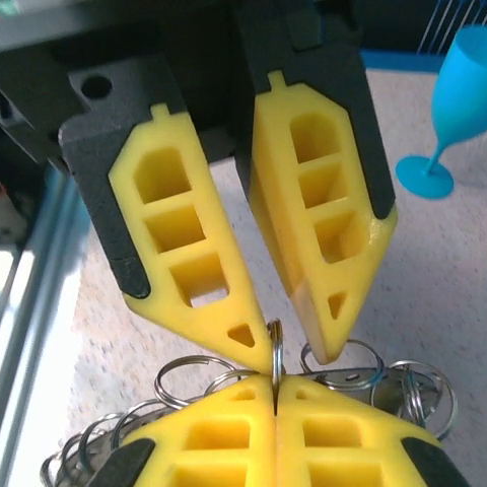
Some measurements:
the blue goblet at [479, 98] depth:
359 mm
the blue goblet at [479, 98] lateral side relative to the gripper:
right
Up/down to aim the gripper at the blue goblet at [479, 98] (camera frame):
up
